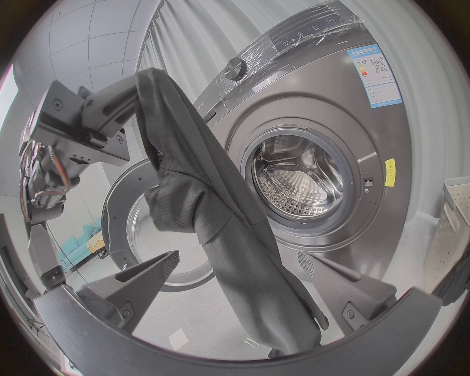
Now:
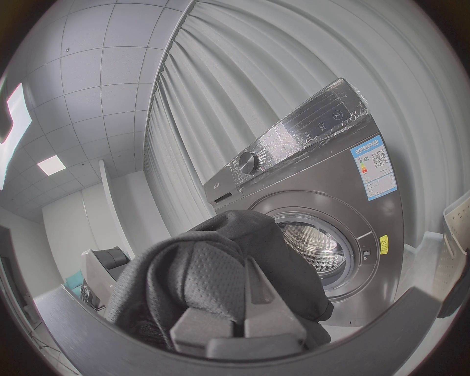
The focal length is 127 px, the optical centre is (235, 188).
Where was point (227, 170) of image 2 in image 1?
[213, 85]
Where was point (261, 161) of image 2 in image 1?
[249, 66]
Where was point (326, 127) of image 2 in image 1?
[320, 28]
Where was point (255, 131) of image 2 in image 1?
hidden
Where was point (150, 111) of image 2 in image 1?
[140, 59]
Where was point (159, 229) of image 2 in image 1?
hidden
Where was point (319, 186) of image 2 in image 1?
[314, 88]
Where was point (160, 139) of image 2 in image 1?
hidden
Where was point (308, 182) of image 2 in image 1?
[302, 82]
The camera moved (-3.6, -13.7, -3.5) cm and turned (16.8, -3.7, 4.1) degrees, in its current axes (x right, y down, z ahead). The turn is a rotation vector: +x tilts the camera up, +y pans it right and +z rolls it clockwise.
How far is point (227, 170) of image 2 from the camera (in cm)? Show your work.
In image 1: (213, 85)
Lens distortion: too large to triangulate
Estimated depth ~ 42.7 cm
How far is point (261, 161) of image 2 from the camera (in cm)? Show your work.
In image 1: (249, 66)
Lens distortion: too large to triangulate
Estimated depth ~ 32.1 cm
